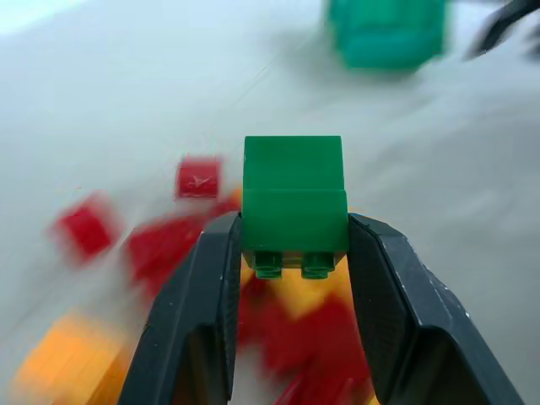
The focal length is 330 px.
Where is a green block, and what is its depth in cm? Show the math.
Position in the image: (294, 207)
Edges: (242, 207), (347, 207)
Size in the image = 347 - 242 = 105 px
Real size: about 3.1 cm
Distance from the camera = focal length * real size / size in the image = 330 * 3.1 / 105 = 9.7 cm
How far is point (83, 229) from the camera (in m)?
0.227
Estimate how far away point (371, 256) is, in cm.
7.6
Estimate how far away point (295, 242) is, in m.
0.096
